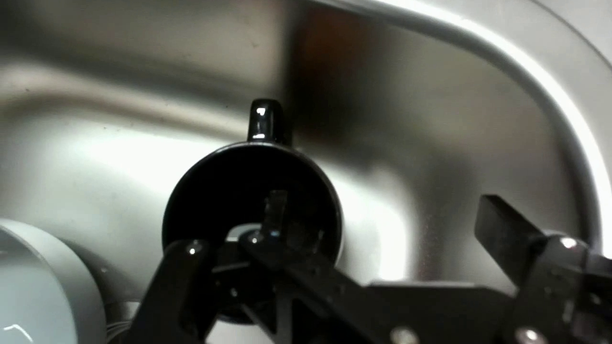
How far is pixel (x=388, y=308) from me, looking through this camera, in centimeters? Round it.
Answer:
~8 centimeters
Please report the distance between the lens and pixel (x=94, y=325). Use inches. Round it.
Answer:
~9 inches
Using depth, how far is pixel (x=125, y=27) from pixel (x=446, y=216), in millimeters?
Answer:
~257 millimeters
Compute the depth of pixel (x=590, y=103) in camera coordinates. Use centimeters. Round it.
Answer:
~14 centimeters
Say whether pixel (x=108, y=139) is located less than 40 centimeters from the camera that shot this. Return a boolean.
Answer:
true
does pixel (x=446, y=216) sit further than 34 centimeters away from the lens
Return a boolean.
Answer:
false
